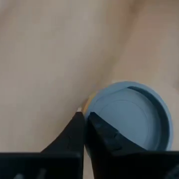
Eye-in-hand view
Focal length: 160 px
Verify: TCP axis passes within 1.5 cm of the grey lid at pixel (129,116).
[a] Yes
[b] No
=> b
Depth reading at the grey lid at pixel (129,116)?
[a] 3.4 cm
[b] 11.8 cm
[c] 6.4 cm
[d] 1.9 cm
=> b
